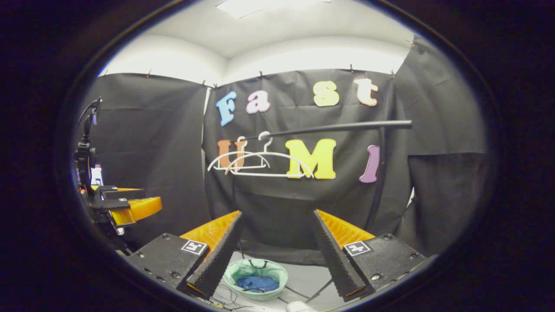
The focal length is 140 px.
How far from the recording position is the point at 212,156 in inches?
48.99

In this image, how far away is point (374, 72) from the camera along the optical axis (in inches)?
28.83

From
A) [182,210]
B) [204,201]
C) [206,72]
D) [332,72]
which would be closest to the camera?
[332,72]

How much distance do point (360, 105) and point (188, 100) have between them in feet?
5.098

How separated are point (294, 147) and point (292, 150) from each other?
0.026m

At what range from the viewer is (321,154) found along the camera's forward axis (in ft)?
2.992

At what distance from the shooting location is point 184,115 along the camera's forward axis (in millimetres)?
1054

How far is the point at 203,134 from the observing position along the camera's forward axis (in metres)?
1.266

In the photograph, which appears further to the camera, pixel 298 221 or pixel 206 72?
pixel 206 72

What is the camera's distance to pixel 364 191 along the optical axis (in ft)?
2.748

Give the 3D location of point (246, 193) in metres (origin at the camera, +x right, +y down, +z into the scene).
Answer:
(-0.285, 0.337, 1.144)

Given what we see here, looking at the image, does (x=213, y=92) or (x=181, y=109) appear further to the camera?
(x=213, y=92)

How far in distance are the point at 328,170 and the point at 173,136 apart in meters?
1.380

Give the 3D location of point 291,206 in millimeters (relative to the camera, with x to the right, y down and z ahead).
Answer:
(98, 408, 1016)

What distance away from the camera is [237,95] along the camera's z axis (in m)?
1.157

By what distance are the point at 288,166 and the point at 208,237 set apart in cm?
92.8

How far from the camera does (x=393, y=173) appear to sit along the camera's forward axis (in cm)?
70.8

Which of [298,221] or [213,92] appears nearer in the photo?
[298,221]

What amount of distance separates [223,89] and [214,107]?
0.237m

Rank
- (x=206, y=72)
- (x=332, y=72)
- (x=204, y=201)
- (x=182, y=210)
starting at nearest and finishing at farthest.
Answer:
1. (x=332, y=72)
2. (x=182, y=210)
3. (x=204, y=201)
4. (x=206, y=72)

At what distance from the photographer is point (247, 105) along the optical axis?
1.126 metres

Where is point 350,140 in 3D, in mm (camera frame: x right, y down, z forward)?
(494, -149, 856)

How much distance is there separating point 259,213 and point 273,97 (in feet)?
3.721
